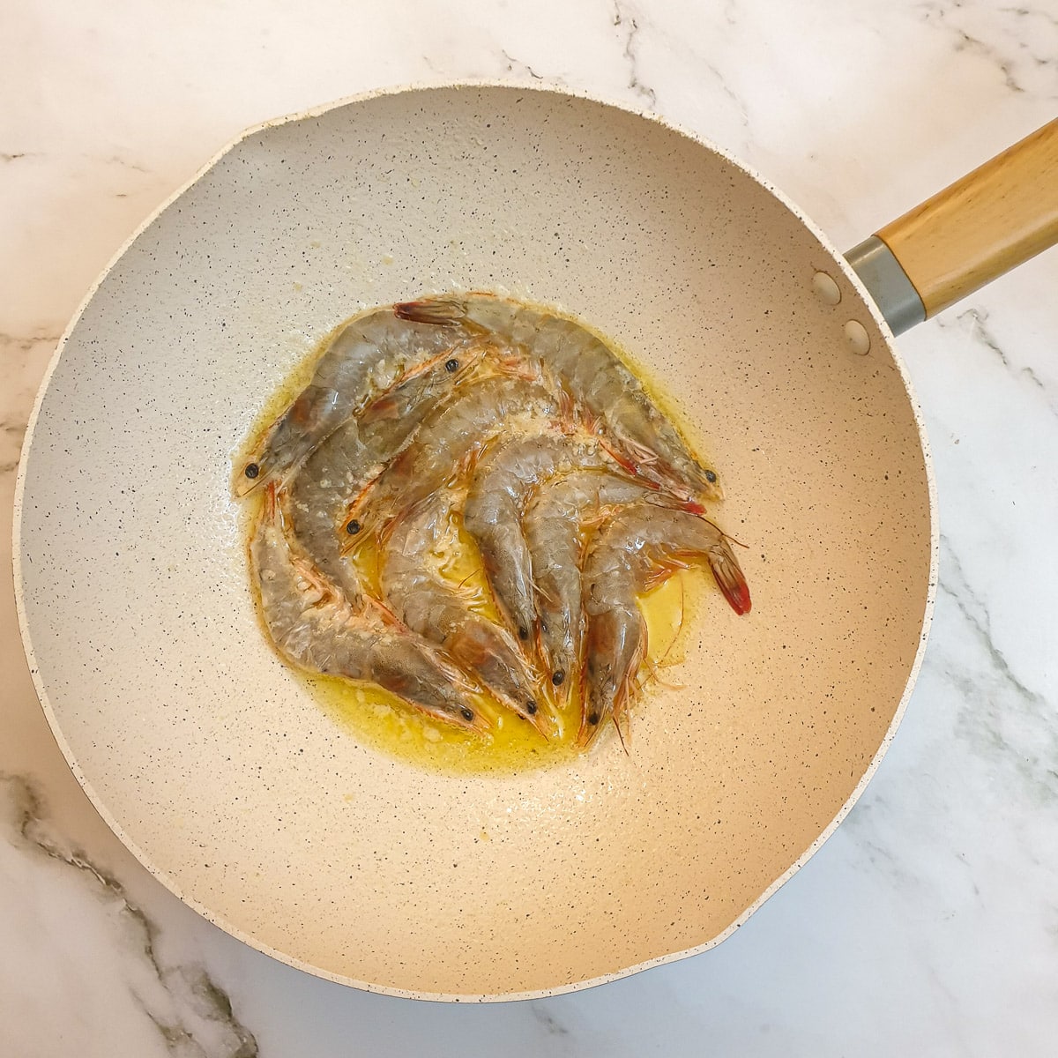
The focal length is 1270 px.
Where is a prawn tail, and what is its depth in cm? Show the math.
Pixel: (729, 577)
Edge pixels: (716, 544), (745, 613)
Size in the image = sqrt((745 - 716)**2 + (613 - 544)**2) = 75 px
Physical size ~ 2.5 cm
Depth = focal length * physical size / size in the image = 1270 * 2.5 / 75 = 42.3 cm
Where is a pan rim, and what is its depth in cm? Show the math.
Pixel: (170, 878)
Edge pixels: (202, 916), (735, 160)
Size in the image = sqrt((735 - 202)**2 + (916 - 160)**2) = 925 px
Physical size ~ 27.1 cm
Depth = focal length * physical size / size in the image = 1270 * 27.1 / 925 = 37.2 cm
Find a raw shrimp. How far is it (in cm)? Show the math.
Pixel: (592, 386)
Edge pixels: (472, 294), (723, 494)
Size in the image = sqrt((723 - 472)**2 + (494 - 294)**2) = 321 px
Physical size ~ 11.1 cm
Depth = focal length * physical size / size in the image = 1270 * 11.1 / 321 = 43.9 cm
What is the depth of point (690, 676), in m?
0.433
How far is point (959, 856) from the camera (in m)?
0.432
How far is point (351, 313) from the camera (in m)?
0.438
